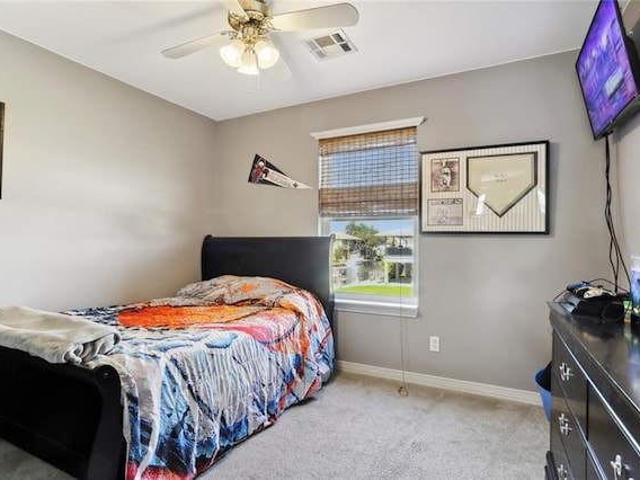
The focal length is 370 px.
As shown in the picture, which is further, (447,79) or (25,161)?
(447,79)

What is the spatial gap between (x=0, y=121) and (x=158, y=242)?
1.48m

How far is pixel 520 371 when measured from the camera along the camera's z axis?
273 cm

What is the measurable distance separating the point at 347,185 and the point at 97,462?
8.81ft

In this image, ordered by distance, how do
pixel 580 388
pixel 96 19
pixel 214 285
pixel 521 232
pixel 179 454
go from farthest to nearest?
1. pixel 214 285
2. pixel 521 232
3. pixel 96 19
4. pixel 179 454
5. pixel 580 388

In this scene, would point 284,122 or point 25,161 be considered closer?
point 25,161

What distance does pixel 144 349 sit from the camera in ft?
5.76

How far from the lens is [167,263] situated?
11.7 ft

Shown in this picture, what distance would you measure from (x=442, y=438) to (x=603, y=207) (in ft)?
6.03

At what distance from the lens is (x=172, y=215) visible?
361 centimetres

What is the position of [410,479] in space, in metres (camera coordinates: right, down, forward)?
(0.45, 1.20, 1.84)

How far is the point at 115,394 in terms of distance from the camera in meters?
1.41

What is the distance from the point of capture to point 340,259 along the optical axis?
3503mm

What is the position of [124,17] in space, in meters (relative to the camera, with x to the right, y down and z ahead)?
(-1.20, -1.37, 2.21)

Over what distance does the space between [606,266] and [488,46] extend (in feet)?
5.53

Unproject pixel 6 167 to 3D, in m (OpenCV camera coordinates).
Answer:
(-2.09, -0.48, 2.37)

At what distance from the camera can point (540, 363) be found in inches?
105

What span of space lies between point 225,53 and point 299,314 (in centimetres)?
185

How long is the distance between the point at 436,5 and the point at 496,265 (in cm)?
181

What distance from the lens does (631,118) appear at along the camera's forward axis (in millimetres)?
2100

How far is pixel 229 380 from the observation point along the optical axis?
2.04m

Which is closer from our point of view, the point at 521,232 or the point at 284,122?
the point at 521,232

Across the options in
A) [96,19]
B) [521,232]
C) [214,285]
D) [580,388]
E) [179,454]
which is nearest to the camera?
[580,388]
